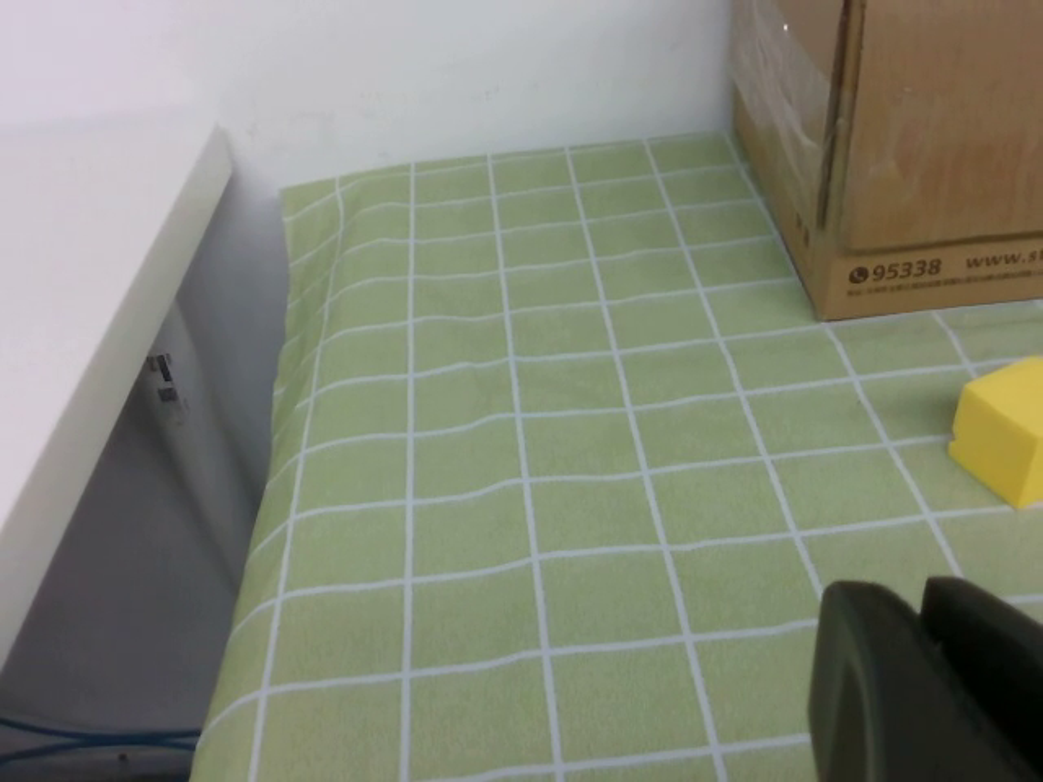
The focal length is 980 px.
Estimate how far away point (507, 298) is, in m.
0.505
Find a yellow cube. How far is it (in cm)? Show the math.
Position in the image: (1004, 448)
Endpoints: (995, 370), (995, 492)
Size in pixels = 492 − 370 = 122 px
Actual size ≈ 4.6 cm
Depth = focal length × actual size ÷ size in pixels = 980 × 4.6 ÷ 122 = 37.0 cm
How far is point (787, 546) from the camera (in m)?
0.364
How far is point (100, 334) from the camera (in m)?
0.457
